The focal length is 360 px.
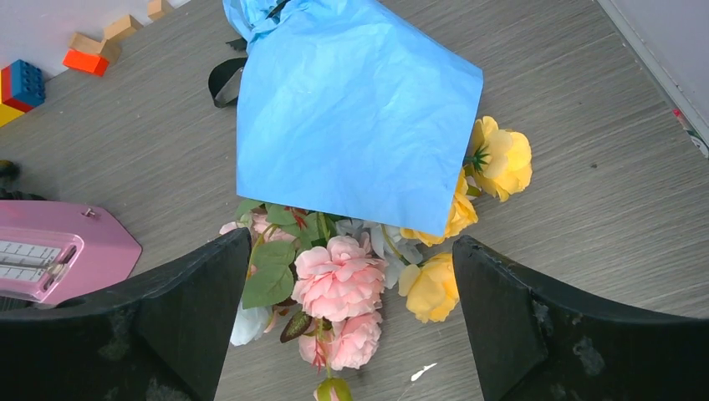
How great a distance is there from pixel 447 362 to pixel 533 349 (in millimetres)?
257

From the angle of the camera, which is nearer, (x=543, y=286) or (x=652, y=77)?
(x=543, y=286)

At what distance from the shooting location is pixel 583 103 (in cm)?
33.4

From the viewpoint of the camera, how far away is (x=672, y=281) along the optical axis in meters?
0.284

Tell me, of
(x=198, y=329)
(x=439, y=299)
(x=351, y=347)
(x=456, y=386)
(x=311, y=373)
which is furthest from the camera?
(x=311, y=373)

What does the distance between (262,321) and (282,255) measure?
53 mm

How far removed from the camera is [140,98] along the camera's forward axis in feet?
1.637

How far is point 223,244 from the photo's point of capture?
0.128 meters

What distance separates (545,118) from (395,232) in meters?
0.194

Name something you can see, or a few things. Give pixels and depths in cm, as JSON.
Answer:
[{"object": "black ribbon", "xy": [225, 79], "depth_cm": 45.6}]

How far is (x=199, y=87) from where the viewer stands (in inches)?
18.64

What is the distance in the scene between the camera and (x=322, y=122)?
0.295m

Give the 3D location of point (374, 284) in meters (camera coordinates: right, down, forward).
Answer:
(0.014, 0.062, 0.273)

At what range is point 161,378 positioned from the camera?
0.279ft

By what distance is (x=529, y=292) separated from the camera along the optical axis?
0.086m

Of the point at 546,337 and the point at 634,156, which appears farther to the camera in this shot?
the point at 634,156

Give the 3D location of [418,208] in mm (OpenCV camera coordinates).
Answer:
(39, 4, 226)

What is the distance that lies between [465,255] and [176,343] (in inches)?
3.84
